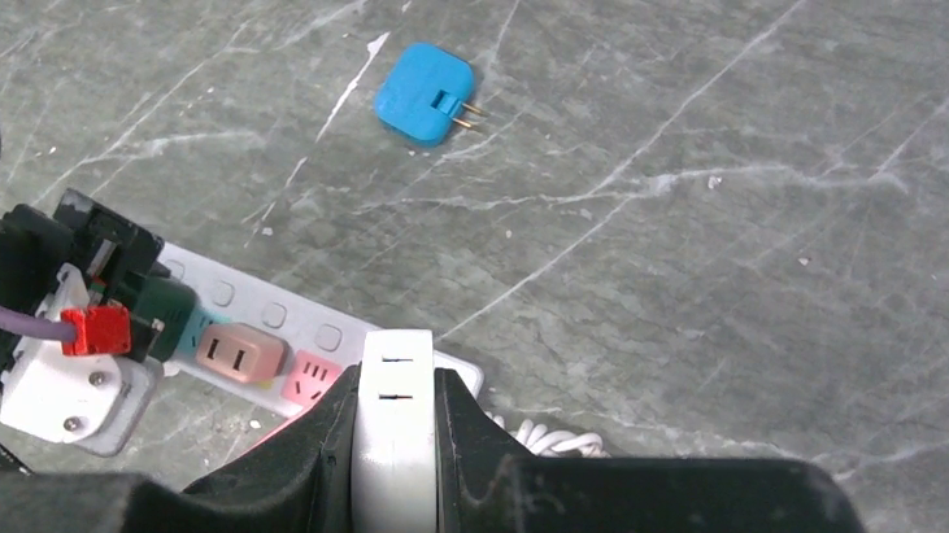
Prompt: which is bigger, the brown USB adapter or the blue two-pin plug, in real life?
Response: blue two-pin plug

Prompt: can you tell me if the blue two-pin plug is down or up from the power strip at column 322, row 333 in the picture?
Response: up

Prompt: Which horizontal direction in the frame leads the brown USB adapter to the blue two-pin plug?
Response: right

